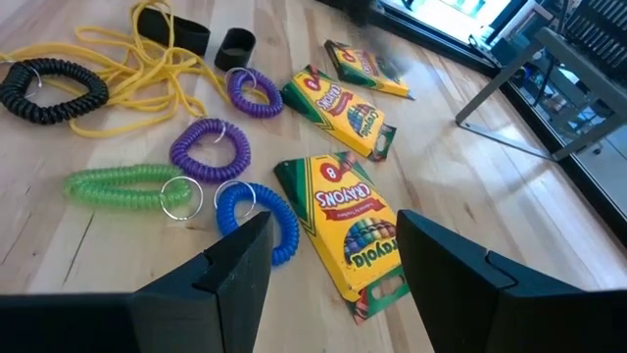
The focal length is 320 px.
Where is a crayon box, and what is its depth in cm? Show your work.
Location: (352, 223)
Opposite edges: (313, 156), (393, 301)
Apparent size = √((393 − 313)² + (301 − 156)²) = 166 px
Physical size ≈ 11.3 cm
Depth = focal length × physical size ÷ apparent size = 320 × 11.3 ÷ 166 = 21.8 cm
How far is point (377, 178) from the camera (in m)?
0.27
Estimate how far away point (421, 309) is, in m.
0.09
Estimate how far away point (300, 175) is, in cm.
22.3
